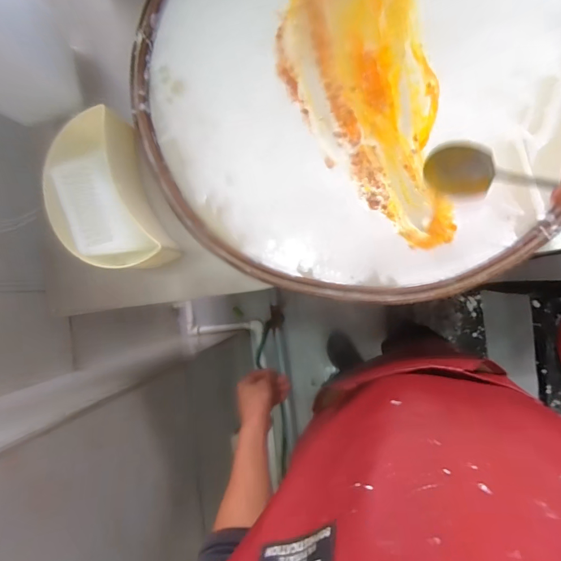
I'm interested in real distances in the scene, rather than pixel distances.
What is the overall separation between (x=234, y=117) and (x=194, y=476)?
711 millimetres

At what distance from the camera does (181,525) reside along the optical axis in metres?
0.697

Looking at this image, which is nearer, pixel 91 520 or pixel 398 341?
pixel 91 520

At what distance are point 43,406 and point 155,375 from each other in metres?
0.205

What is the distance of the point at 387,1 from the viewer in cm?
49.5

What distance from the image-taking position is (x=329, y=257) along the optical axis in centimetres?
50.2

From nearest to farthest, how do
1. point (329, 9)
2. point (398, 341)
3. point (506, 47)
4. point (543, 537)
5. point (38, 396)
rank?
point (543, 537) < point (506, 47) < point (329, 9) < point (38, 396) < point (398, 341)

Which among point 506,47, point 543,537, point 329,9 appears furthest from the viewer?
point 329,9

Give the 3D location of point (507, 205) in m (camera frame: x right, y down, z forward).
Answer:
(0.277, -0.092, 0.446)

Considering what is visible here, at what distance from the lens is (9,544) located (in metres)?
0.368

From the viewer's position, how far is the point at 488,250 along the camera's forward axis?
448 millimetres

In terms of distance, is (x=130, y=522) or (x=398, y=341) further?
(x=398, y=341)

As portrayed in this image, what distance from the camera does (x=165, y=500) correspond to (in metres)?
0.658

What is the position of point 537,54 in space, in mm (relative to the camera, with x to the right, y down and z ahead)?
(315, -277, 447)

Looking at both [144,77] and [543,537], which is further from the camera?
[144,77]

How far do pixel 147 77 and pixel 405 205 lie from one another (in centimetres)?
41.2

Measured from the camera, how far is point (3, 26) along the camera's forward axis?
493mm

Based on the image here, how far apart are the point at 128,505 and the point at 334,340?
2.574 ft

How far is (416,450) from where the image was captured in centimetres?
27.3

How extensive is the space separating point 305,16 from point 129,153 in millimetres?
334

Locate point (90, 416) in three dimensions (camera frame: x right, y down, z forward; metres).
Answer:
(-0.263, 0.189, 0.506)

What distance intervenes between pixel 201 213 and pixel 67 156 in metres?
0.217

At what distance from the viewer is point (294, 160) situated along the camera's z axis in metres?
0.510
